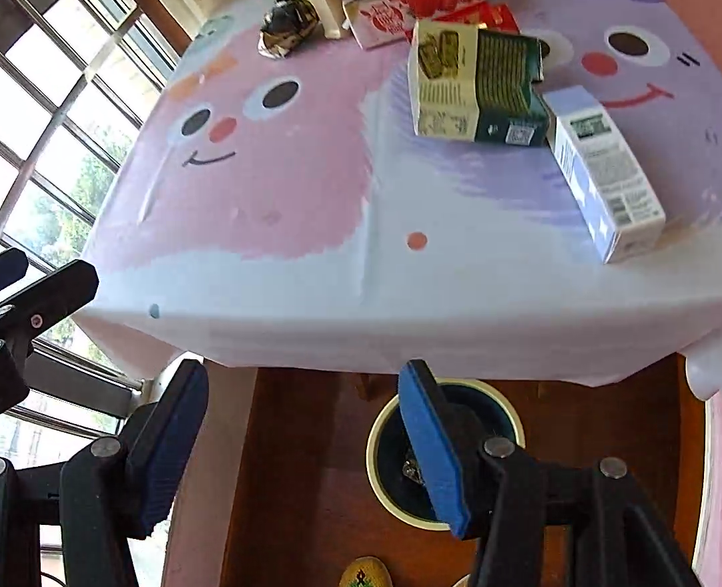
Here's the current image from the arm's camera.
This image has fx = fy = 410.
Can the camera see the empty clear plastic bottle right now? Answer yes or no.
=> no
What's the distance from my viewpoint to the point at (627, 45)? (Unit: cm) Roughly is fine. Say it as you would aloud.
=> twenty-six centimetres
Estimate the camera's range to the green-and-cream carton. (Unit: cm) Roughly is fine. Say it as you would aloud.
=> twenty-six centimetres
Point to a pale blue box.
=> (606, 171)
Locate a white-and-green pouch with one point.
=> can't see any white-and-green pouch
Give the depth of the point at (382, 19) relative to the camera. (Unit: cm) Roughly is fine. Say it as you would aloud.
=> thirty-three centimetres
